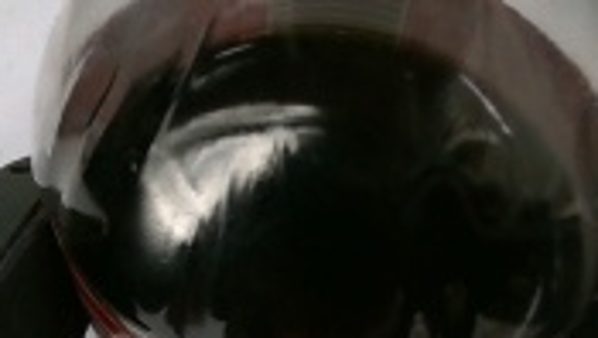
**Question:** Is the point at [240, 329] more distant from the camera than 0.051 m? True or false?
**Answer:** True.

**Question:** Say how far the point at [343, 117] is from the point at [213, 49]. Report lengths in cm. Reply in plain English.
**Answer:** distance from the point at [343, 117] to the point at [213, 49] is roughly 1.4 cm

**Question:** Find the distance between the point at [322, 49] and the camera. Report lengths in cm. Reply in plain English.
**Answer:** The distance from the camera to the point at [322, 49] is 6.7 cm.

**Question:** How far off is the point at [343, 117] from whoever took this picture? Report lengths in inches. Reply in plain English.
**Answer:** The point at [343, 117] appears at a camera distance of 2.6 in.

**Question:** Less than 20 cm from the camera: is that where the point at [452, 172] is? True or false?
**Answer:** True.

